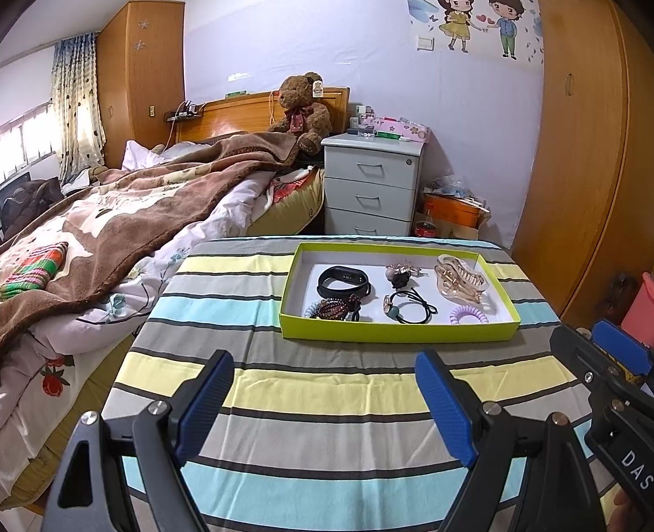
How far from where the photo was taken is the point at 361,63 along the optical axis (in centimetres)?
117.8

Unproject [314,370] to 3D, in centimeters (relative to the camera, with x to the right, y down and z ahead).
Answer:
(-1.2, 10.0, 24.4)

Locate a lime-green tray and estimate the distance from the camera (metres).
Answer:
(396,330), 0.256 metres

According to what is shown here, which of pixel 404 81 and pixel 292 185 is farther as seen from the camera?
pixel 404 81

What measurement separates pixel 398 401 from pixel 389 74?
60.25 inches

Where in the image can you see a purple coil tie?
[468, 315]

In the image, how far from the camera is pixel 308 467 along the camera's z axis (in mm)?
163

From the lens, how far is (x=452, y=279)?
12.57 inches

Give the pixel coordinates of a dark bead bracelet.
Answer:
(334,308)

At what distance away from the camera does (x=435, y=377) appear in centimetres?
9.1

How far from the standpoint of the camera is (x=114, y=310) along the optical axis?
1.297ft

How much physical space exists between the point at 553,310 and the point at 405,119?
1.285m

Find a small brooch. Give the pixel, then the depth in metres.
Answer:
[399,273], 0.344 metres

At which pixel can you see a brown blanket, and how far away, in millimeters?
(110, 224), 610 millimeters

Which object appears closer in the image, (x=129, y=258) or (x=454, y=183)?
(x=129, y=258)

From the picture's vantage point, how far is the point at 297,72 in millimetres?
1332

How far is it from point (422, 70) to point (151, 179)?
4.921 feet

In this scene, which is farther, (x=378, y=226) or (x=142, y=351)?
(x=378, y=226)

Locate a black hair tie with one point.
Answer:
(409, 306)

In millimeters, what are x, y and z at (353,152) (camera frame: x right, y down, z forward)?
(107, -456, 1001)

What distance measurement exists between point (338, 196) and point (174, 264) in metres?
0.780

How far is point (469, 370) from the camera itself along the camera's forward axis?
23.7 centimetres

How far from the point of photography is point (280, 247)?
43.1cm
